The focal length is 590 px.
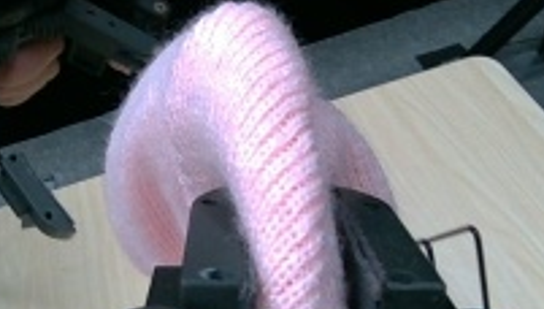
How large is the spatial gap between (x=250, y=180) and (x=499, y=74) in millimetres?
617

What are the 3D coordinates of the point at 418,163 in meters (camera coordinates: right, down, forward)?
(0.139, 0.010, 0.576)

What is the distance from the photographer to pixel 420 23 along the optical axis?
65.19 inches

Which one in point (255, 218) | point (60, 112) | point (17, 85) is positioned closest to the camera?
point (255, 218)

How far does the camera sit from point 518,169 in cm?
56.4

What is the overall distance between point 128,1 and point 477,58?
48.7cm

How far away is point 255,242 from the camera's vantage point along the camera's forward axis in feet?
0.27

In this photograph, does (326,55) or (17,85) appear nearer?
(17,85)

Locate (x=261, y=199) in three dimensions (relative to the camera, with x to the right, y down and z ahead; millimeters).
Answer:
(-2, 6, 83)

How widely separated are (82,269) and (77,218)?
0.197ft

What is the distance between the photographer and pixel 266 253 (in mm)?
81

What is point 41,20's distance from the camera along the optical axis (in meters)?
0.25

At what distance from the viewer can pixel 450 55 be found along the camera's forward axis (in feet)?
5.15

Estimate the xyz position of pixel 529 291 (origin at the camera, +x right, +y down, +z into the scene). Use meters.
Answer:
(0.207, 0.111, 0.485)

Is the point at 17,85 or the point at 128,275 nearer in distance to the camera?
the point at 17,85

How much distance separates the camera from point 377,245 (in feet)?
0.28

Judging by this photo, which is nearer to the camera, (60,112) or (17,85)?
(17,85)

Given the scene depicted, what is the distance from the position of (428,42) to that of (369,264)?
160.7 cm

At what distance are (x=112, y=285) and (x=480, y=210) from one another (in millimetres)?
335

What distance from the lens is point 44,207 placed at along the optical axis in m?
0.22

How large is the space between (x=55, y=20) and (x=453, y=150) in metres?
0.43

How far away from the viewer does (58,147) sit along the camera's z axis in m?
1.45

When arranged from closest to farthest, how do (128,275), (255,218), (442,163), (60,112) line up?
(255,218) → (128,275) → (442,163) → (60,112)
